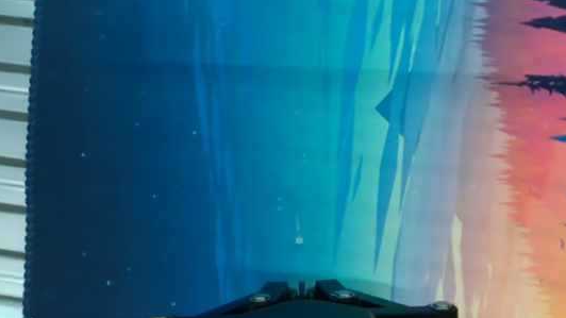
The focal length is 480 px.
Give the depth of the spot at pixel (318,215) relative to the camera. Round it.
0.40 meters.
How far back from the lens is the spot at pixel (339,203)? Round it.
0.40 meters.
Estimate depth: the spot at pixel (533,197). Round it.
0.38 meters.
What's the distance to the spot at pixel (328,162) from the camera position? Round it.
0.40 meters.
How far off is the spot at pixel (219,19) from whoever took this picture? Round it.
0.40 meters.
